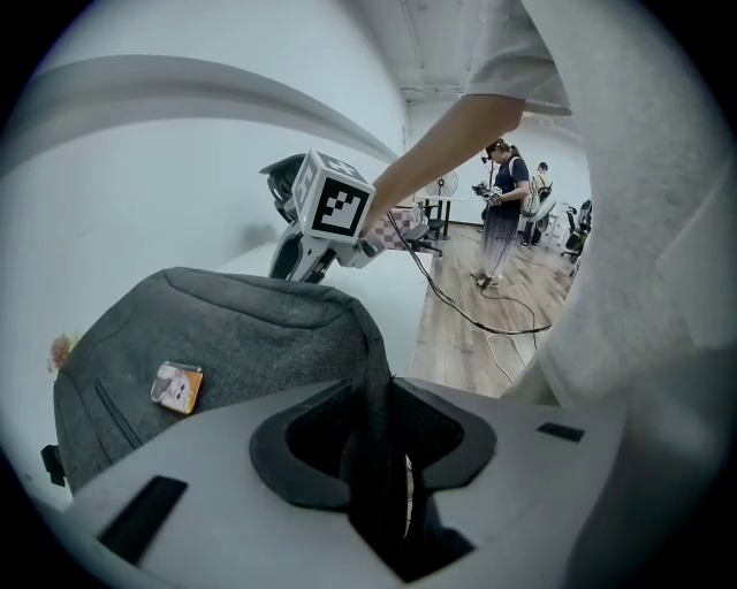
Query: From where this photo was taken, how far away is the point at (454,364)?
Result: 860 mm.
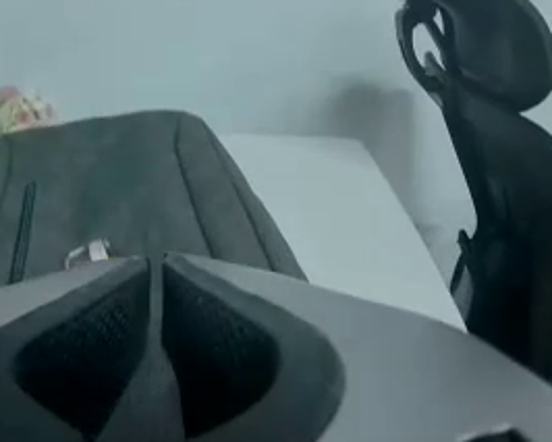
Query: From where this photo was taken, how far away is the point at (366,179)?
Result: 493 mm.
